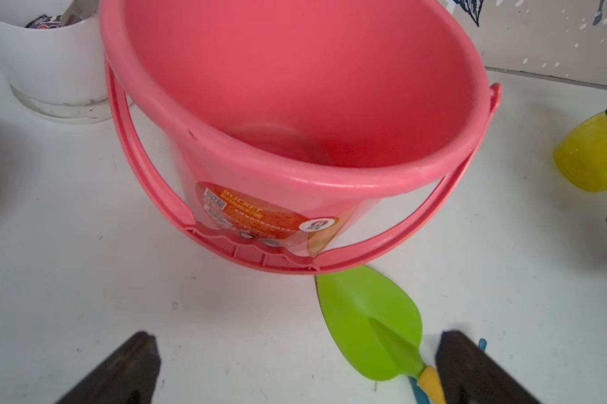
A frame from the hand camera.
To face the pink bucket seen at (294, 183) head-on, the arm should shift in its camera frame up.
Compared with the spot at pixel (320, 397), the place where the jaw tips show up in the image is higher.
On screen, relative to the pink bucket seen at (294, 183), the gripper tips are lower.
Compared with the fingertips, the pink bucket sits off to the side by 2 mm to the left.
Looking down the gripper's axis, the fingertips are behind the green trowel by 116 mm.
